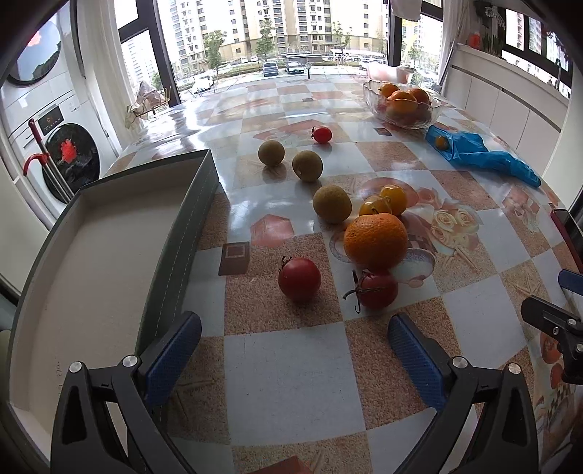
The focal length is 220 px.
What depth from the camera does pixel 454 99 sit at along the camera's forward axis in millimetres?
1169

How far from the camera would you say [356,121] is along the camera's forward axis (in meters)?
0.273

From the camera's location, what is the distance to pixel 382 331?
4.37 inches

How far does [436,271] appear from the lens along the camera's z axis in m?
0.129

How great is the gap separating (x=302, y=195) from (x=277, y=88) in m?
0.411

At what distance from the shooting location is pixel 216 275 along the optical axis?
5.53 inches

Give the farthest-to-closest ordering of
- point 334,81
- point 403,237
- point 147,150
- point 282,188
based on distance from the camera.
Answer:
1. point 334,81
2. point 147,150
3. point 282,188
4. point 403,237

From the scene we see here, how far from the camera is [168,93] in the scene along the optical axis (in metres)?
1.169

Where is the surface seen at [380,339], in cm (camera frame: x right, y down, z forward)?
(4.7, 4.8, 10.9)

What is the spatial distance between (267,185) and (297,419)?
176mm

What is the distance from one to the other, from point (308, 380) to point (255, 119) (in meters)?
0.340

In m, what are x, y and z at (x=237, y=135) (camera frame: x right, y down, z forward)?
(-0.076, -0.154, 0.268)

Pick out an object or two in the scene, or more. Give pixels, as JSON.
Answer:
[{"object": "empty grey rectangular tray", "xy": [91, 262]}]

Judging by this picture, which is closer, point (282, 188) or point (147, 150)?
point (282, 188)

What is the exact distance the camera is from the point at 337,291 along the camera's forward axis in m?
0.129

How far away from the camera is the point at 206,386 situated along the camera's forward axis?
3.85 inches

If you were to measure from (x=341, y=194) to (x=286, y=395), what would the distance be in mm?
127

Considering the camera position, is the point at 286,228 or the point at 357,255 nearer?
the point at 357,255
